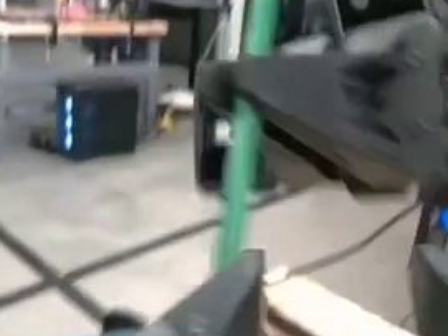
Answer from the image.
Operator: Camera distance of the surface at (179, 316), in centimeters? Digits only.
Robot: 7.5
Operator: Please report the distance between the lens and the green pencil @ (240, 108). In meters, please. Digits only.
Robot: 0.160
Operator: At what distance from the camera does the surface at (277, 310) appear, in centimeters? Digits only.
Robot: 78.0
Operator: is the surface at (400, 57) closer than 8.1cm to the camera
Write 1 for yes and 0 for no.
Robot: 0
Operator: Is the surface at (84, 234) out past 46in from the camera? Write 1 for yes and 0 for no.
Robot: 1
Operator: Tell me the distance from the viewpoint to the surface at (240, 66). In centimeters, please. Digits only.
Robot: 15.2
